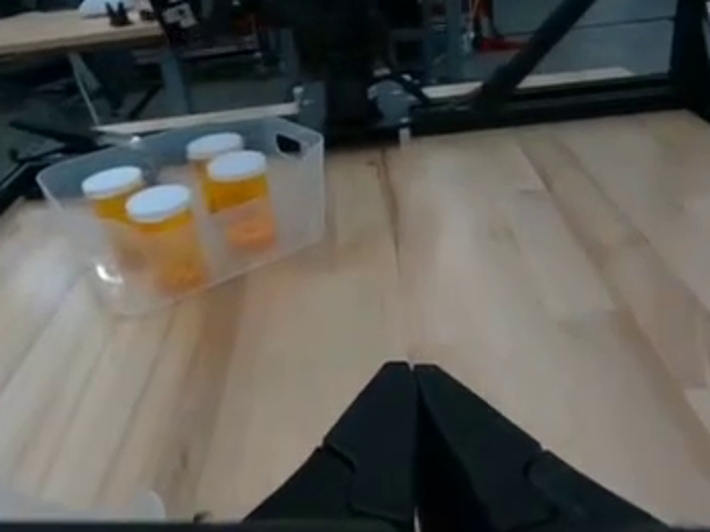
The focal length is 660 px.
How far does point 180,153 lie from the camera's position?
621 mm

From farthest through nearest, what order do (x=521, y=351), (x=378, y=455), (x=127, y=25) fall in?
1. (x=127, y=25)
2. (x=521, y=351)
3. (x=378, y=455)

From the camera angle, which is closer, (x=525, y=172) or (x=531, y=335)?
(x=531, y=335)

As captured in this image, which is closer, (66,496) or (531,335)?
(66,496)

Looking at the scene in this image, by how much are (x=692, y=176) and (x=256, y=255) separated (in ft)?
1.221

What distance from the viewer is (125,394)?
38.9 centimetres

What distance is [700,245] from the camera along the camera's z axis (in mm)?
461

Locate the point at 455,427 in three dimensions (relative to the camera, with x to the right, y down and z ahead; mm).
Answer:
(12, 20, 80)

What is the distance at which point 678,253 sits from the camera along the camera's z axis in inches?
17.99

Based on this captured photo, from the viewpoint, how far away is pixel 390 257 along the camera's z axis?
1.641ft

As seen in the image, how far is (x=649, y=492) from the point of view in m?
0.289

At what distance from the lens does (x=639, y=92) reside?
698 millimetres

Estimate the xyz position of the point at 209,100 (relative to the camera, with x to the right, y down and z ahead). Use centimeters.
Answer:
(-69.4, -78.5, 317.4)

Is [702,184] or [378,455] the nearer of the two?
[378,455]

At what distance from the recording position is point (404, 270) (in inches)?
19.00

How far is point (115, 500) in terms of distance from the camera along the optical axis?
31.6cm

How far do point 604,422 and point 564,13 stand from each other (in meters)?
0.492

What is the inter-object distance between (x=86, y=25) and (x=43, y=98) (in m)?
1.481

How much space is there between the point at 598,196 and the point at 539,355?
221mm

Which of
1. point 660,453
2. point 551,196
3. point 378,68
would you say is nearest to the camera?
point 660,453

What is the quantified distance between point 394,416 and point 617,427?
0.279m

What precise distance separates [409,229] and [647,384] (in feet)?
0.783

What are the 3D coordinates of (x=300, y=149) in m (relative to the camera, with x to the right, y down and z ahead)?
(-0.045, -0.097, 0.559)
